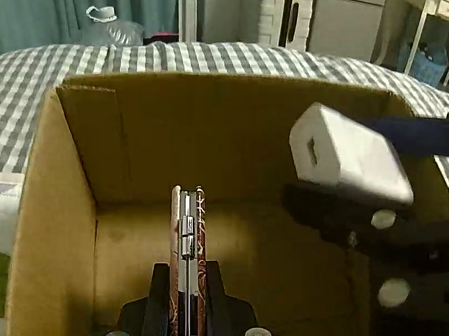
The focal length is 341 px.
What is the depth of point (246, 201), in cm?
23.3
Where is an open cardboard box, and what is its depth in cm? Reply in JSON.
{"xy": [64, 196], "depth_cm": 15.6}
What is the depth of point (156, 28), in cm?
194.5
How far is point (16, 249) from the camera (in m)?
0.103
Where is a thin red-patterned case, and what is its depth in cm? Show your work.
Position in the image: (188, 245)
Edge pixels: (169, 297), (205, 298)
Apparent size = sqrt((205 - 169)**2 + (298 - 297)**2) = 36 px
Actual size ~ 1.0 cm
Distance from the camera = focal length * actual size / apparent size = 341 * 1.0 / 36 = 9.5 cm
